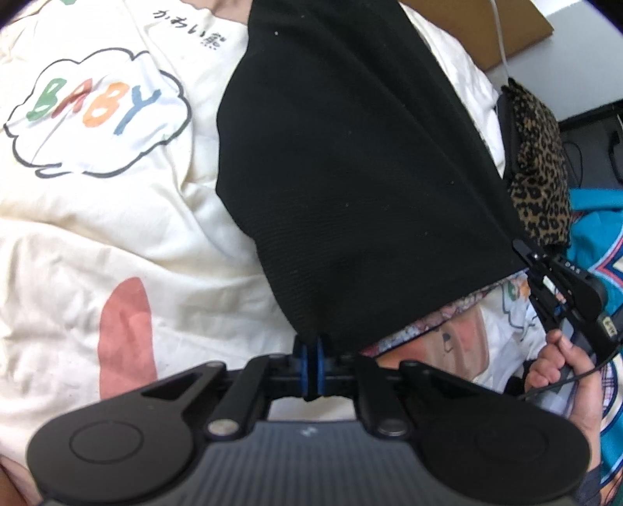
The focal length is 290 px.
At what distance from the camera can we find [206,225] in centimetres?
15.7

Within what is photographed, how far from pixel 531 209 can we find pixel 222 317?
0.434m

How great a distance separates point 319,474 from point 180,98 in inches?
8.57

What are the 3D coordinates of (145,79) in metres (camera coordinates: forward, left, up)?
(0.151, 0.124, 0.140)

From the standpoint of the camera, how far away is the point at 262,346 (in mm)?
169

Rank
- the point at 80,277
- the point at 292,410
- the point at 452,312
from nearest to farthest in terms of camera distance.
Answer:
1. the point at 80,277
2. the point at 292,410
3. the point at 452,312

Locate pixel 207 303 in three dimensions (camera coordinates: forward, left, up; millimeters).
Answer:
(155, 60, -21)

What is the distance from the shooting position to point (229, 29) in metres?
0.186

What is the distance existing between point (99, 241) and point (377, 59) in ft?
0.845

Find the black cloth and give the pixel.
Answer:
[351, 175]

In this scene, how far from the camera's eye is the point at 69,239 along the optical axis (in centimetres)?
12.3

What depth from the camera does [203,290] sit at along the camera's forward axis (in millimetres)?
153

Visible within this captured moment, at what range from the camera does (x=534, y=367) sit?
21.5 cm

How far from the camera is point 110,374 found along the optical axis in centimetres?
12.8

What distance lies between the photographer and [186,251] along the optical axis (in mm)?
149

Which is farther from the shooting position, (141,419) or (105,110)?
(105,110)

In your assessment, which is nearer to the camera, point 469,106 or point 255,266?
point 255,266

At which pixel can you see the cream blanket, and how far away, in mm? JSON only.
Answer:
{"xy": [97, 218], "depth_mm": 131}

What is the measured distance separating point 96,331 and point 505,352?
383 mm
